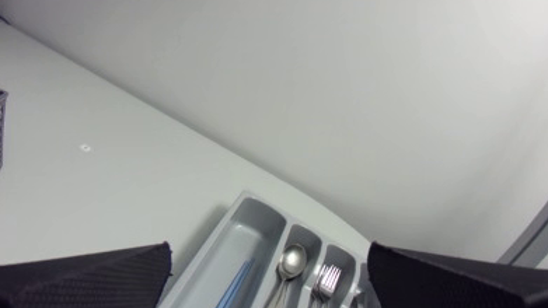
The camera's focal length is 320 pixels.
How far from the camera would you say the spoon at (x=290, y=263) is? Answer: 18.1in
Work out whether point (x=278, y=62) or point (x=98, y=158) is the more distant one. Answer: point (x=278, y=62)
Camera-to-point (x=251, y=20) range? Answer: 24.6in
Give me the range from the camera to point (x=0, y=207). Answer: 11.3in
